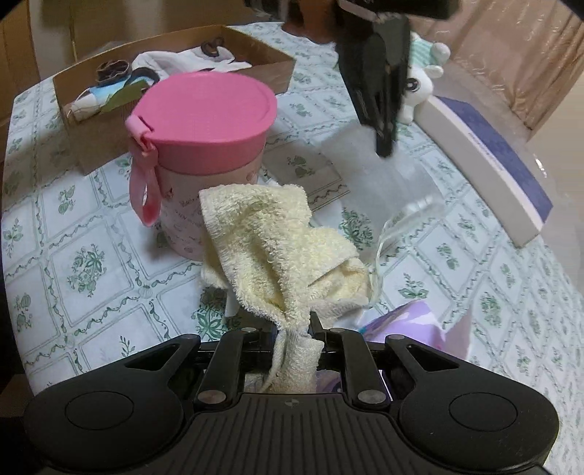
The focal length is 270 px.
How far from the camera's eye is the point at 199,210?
0.568ft

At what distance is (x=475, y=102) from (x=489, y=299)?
3.258 feet

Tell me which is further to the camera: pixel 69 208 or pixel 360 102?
pixel 69 208

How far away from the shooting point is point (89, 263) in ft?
0.635

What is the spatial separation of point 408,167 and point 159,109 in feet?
0.771

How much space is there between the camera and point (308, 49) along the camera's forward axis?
0.540m

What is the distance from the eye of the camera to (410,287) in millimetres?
265

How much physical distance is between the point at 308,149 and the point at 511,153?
54.3 cm

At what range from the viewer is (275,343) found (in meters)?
0.108

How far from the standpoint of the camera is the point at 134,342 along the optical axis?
0.175 metres

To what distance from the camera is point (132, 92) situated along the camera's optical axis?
0.252 meters

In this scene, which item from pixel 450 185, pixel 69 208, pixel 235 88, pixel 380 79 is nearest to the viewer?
pixel 235 88

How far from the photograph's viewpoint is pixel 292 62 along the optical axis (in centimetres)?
34.5

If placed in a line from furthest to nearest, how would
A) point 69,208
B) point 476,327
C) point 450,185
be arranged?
point 450,185
point 476,327
point 69,208

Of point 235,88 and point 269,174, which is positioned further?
point 269,174

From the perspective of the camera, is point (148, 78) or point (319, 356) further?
point (148, 78)

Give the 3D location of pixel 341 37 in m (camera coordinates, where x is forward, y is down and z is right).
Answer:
(0.138, -0.142, 0.033)

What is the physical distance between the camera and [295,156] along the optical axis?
1.049 ft

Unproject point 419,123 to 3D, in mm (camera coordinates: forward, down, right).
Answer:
(460, -256, 255)

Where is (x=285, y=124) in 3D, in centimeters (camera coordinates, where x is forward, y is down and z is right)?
(34.9, -17.6, -0.9)

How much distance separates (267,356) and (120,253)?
0.600ft

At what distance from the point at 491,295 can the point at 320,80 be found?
1.565 ft
